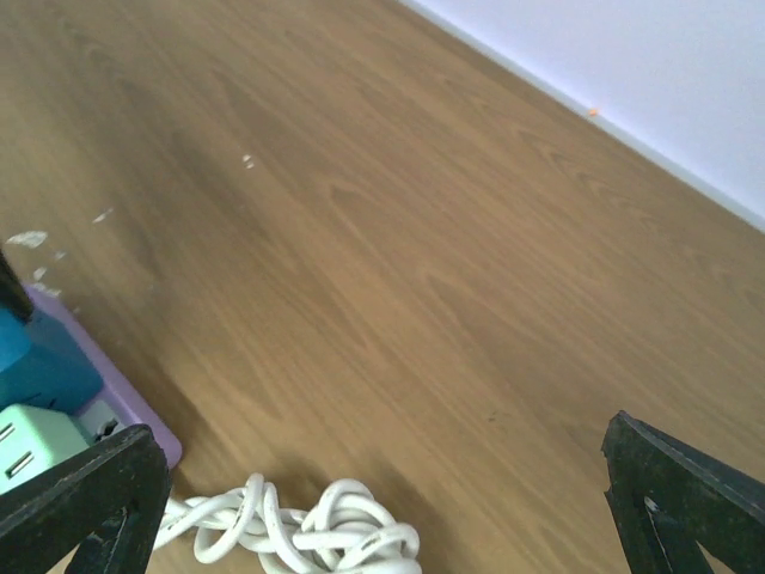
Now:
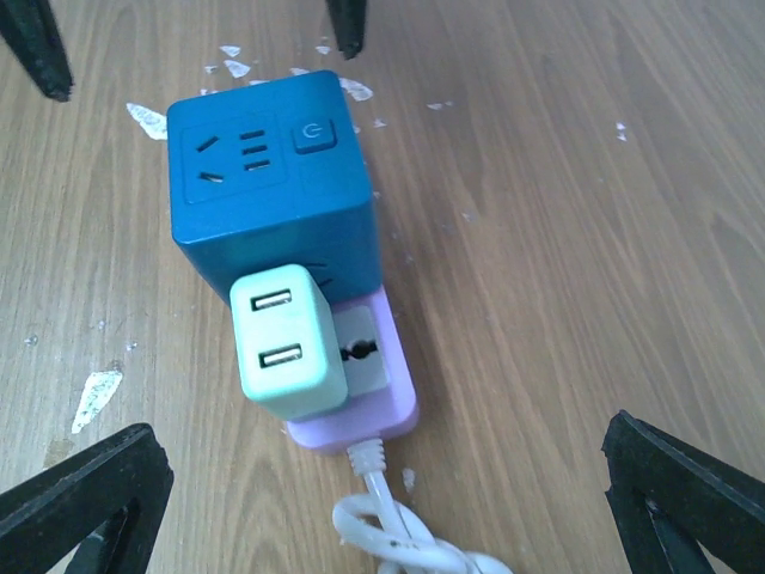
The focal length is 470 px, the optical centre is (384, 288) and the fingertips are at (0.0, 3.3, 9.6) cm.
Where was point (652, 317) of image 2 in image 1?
[305, 285]
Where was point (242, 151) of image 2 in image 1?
out of view
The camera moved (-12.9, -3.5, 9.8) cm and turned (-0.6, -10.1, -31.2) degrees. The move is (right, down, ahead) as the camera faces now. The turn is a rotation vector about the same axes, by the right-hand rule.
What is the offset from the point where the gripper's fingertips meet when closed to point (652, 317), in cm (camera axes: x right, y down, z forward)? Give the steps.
Same point in image 1: (305, 285)
Lens distortion: small
With the camera's turn undone = (305, 285) rotated by (0.6, 10.1, 31.2) degrees = (399, 262)
Parallax in x = 399 - 652 = -253 px
Pixels from centre = 399 - 384 = 15 px
Depth = (focal length * move right - pixels from centre * move ahead) / parallax = (470 * (-12.9) - 15 * 9.8) / (-253) = (-6063 - 147) / (-253) = -6210 / (-253) = 24.5 cm
Right of the camera = (x - centre x) * depth / focal length = (652 - 384) * 24.5 / 470 = 14.0 cm
Down from the camera = (y - centre y) * depth / focal length = (317 - 288) * 24.5 / 470 = 1.5 cm
From the fingertips = (right, down, depth) - fingertips = (14.0, 1.5, 24.5) - (0.0, 3.3, 9.6) = (14.0, -1.8, 14.9) cm
Is that point where the fingertips would close? no
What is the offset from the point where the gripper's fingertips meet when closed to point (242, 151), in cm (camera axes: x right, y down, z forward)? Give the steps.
Same point in image 1: out of view, so can't triangulate
Depth: about 14.4 cm
Right of the camera = (x - centre x) * depth / focal length = (242 - 384) * 14.4 / 470 = -4.4 cm
Down from the camera = (y - centre y) * depth / focal length = (151 - 288) * 14.4 / 470 = -4.2 cm
From the fingertips = (right, down, depth) - fingertips = (-4.4, -4.2, 14.4) - (0.0, 3.3, 9.6) = (-4.4, -7.5, 4.8) cm
Is that point where the fingertips would close? no
